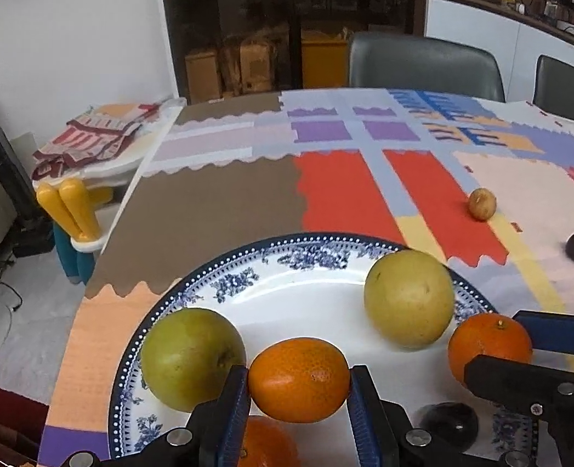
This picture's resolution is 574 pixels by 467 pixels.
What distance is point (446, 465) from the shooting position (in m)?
0.056

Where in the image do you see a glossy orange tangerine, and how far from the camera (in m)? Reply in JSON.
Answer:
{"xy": [300, 380], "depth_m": 0.097}

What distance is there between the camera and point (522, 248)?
0.227m

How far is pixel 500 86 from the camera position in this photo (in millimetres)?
601

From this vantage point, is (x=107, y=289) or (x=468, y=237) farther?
(x=468, y=237)

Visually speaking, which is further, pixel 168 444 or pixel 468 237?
pixel 468 237

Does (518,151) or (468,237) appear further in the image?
(518,151)

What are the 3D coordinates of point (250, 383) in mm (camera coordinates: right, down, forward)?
(-13, 49, 103)

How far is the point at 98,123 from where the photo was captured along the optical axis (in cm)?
116.7

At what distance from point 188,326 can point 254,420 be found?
0.047 metres

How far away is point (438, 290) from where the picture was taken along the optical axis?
14.5 centimetres

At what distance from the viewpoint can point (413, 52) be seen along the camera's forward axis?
0.572 metres

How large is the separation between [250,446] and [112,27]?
1598 mm

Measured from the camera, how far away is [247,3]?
39.78 inches

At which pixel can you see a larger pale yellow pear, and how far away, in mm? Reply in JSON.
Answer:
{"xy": [409, 298], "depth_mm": 144}

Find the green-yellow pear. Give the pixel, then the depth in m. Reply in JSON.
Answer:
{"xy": [191, 357], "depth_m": 0.124}

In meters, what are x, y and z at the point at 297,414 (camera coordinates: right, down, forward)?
(0.003, 0.057, 0.096)

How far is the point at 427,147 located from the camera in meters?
0.362

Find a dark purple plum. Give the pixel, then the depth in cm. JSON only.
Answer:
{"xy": [446, 424], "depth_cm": 11.3}

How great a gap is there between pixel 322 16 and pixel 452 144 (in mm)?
1016

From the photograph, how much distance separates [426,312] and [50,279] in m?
1.645
